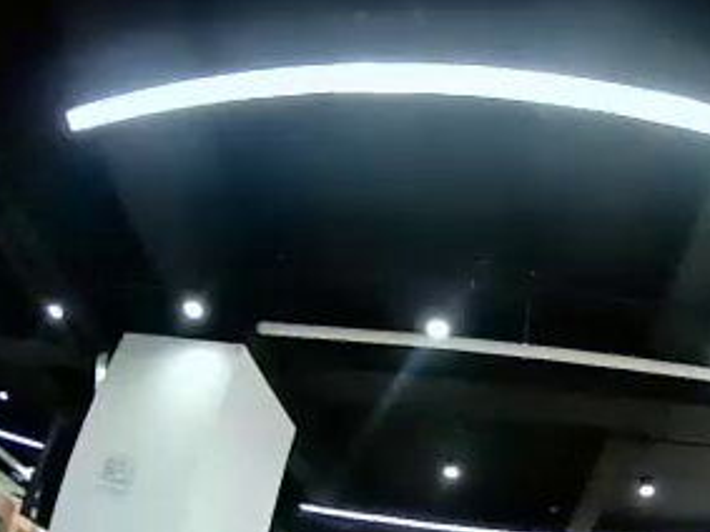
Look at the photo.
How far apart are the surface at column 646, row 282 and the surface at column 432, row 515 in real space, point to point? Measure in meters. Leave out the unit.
3.93
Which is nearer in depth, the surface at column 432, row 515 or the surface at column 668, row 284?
surface at column 668, row 284
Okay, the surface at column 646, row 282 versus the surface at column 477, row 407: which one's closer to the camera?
surface at column 646, row 282
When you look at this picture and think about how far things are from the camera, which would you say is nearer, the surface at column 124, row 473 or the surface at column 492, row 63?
surface at column 492, row 63
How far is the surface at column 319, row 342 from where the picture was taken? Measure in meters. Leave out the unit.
3.72
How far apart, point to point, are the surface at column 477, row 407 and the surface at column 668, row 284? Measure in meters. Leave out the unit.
1.66
